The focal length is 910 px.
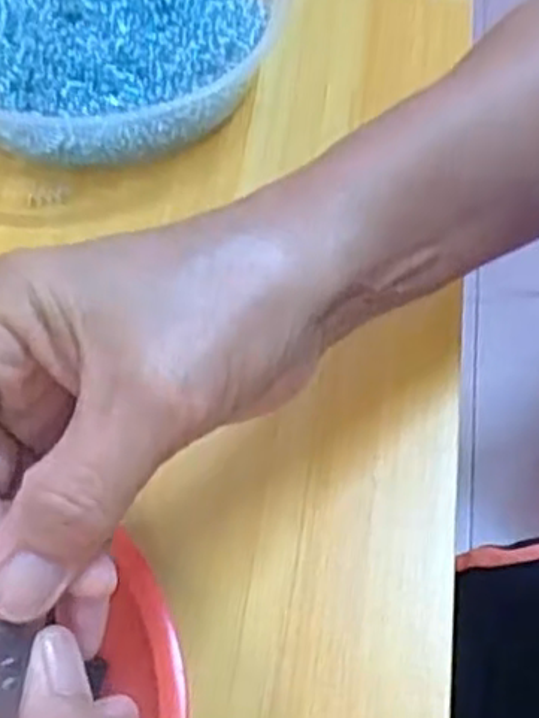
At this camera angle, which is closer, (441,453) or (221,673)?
(221,673)

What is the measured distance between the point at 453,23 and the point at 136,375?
15.47 inches

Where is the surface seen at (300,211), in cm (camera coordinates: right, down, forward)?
(0.8, -3.9, 24.5)

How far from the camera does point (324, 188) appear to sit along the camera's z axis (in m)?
0.254

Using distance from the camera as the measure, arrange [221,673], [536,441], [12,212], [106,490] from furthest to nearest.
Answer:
[536,441] → [12,212] → [221,673] → [106,490]

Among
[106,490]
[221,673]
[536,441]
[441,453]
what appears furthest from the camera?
[536,441]

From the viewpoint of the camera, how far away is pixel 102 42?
0.445 m

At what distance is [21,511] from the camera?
0.206 meters

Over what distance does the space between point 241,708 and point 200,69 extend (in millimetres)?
282

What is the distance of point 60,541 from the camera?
20.8 centimetres

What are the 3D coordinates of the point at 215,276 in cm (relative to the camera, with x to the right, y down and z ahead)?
(-1.3, -1.9, 22.5)

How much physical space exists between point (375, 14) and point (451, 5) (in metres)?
0.043

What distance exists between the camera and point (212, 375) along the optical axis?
216mm

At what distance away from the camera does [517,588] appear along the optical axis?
0.481 m

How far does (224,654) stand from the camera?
0.998 ft

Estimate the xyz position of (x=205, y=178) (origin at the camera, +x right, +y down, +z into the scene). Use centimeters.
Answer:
(-3.0, -8.5, 44.4)

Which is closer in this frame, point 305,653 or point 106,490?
point 106,490

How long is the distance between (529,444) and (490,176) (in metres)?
0.706

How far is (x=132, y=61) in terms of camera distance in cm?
44.1

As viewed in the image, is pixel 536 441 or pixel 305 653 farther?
pixel 536 441

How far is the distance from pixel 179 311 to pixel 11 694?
9.8cm

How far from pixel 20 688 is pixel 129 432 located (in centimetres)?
6.4

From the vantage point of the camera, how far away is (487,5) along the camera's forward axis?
1443mm
